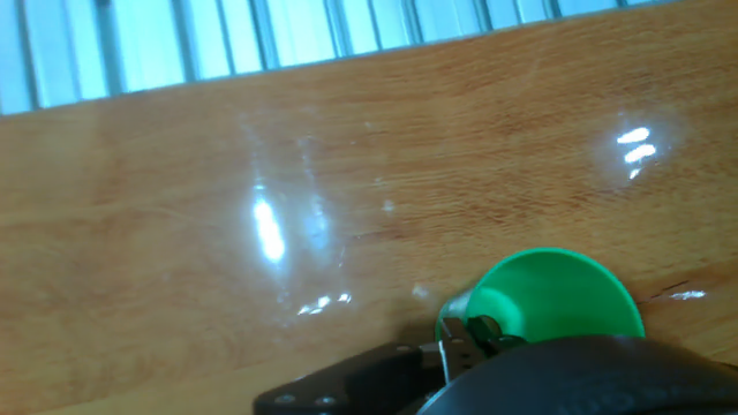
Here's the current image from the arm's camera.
i need the depth for point (277,287)
Answer in centimeters.

Around 29.8 cm

Could you estimate how far point (307,24) is from the camera? Answer in centimeters.

Around 31.9 cm

Distance of point (76,190) from camera < 13 cm?

Nope

Point (180,241) to point (95,145), how far? Answer in centimeters.

Around 7.4 cm

Between point (76,190) and point (277,287), how far is it? Answer in centimeters.

Around 12.6 cm

